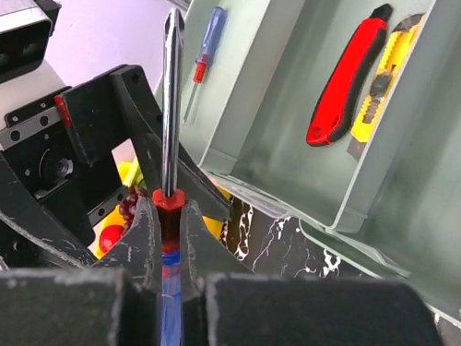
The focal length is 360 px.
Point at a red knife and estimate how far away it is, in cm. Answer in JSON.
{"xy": [349, 74], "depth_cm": 36.2}
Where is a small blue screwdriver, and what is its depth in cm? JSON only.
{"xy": [204, 55], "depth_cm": 47.5}
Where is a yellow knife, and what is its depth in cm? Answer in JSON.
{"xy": [384, 65], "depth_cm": 34.4}
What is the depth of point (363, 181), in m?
0.310
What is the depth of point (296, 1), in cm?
37.2
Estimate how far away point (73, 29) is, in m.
0.826
